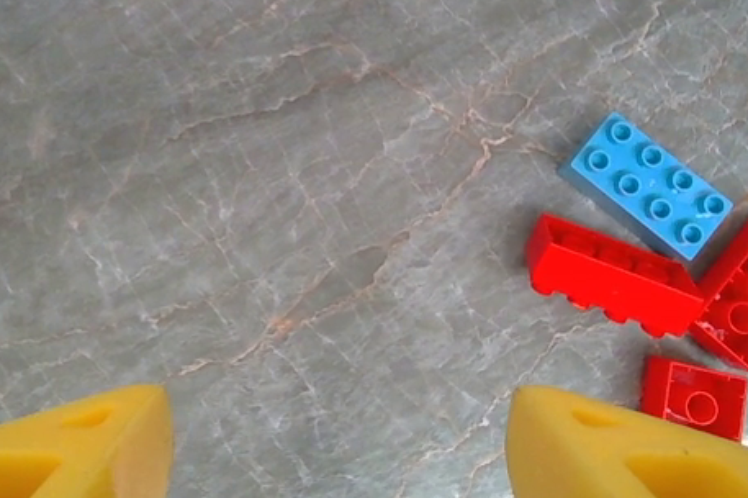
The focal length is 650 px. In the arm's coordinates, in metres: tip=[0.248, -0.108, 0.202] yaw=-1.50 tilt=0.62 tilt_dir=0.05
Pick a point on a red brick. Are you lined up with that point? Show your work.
Red brick: pixel (616, 276)
Where the gripper would land if lowered straight down: (337, 328)
Error right in the image ≈ 0.110 m
Error up in the image ≈ 0.021 m
Image right, in the arm's axes = (cos(yaw), sin(yaw)) = (cos(-1.50), sin(-1.50)) = (0.071, -0.997)
Image up, in the arm's axes = (-sin(yaw), cos(yaw)) = (0.997, 0.071)
Move = error right * image right + error up * image up = 0.110 * (0.071, -0.997) + 0.021 * (0.997, 0.071) = (0.029, -0.108) m
Target = tip + move = (0.248, -0.108) + (0.029, -0.108) = (0.277, -0.216) m
Distance to move = sqrt(0.029^2 + (-0.108)^2) = 0.112 m
Lined up (within 0.02 m)? 0.112 >= 0.02, so no
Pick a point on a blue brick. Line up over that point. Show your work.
Blue brick: pixel (647, 184)
Where the gripper would land if lowered straight down: (337, 328)
Error right in the image ≈ 0.133 m
Error up in the image ≈ 0.060 m
Image right, in the arm's axes = (cos(yaw), sin(yaw)) = (cos(-1.50), sin(-1.50)) = (0.071, -0.997)
Image up, in the arm's axes = (-sin(yaw), cos(yaw)) = (0.997, 0.071)
Move = error right * image right + error up * image up = 0.133 * (0.071, -0.997) + 0.060 * (0.997, 0.071) = (0.069, -0.128) m
Target = tip + move = (0.248, -0.108) + (0.069, -0.128) = (0.317, -0.236) m
Distance to move = sqrt(0.069^2 + (-0.128)^2) = 0.145 m
Lined up to begin with (within 0.02 m)? 0.145 >= 0.02, so no
